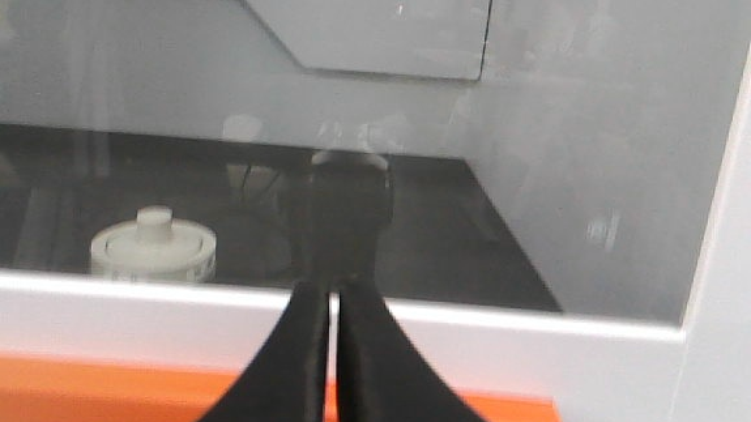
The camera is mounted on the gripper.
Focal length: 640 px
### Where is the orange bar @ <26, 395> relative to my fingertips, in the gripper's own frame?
13.2 cm to the left; 11.9 cm down; 12.2 cm forward

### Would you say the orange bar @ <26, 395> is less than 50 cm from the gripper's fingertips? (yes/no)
Yes

